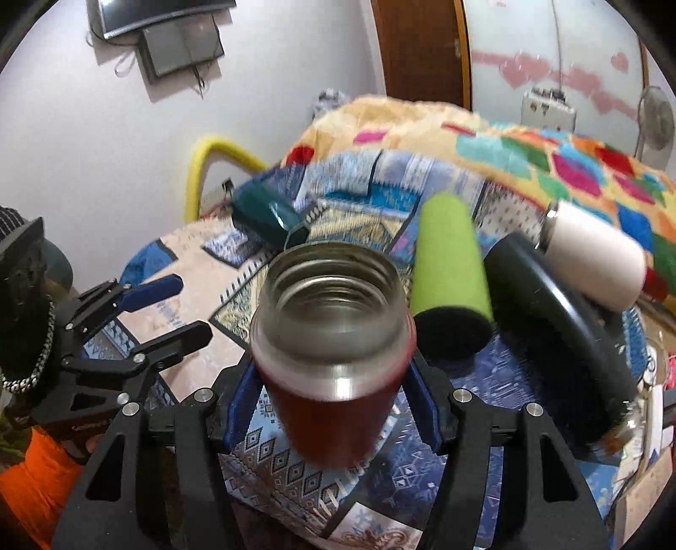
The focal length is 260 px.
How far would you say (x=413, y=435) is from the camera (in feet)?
0.503

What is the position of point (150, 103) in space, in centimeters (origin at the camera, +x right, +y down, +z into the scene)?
(-79.4, -78.0, 74.1)

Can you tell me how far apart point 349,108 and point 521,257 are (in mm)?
770

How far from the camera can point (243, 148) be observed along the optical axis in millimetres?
1272

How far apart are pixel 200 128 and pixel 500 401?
4.677 ft

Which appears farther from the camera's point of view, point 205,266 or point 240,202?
point 205,266

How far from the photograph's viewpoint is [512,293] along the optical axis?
0.570ft

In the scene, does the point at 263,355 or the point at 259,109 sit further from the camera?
the point at 259,109

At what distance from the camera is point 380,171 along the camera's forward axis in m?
0.502

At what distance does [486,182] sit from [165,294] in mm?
535

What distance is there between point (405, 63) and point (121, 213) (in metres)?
2.670

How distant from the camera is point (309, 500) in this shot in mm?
133

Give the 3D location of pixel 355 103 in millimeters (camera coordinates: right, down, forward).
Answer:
(83, -598, 732)

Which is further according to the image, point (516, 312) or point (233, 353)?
point (233, 353)

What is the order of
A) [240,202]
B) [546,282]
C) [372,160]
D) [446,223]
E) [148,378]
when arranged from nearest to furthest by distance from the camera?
[148,378] → [546,282] → [446,223] → [240,202] → [372,160]

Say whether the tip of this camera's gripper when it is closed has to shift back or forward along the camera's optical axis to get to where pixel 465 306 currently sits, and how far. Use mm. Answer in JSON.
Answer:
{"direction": "forward", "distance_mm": 19}

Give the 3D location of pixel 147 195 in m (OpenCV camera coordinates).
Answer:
(-0.828, -0.387, 0.927)

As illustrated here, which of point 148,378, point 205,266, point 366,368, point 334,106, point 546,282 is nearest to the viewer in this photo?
point 366,368

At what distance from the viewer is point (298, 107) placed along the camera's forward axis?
1.476 meters

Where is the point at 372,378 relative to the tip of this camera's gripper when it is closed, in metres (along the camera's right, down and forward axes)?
(0.011, -0.008, -0.057)

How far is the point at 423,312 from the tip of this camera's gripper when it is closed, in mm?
70

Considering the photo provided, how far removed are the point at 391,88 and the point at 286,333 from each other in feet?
9.729

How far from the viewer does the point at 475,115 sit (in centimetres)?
76.4

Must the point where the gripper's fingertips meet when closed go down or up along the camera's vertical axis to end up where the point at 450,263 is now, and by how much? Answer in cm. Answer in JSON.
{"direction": "up", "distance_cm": 4.9}

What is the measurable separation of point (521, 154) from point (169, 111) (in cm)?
134.0

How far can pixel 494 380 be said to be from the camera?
16.6cm

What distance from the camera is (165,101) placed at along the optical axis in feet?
2.614
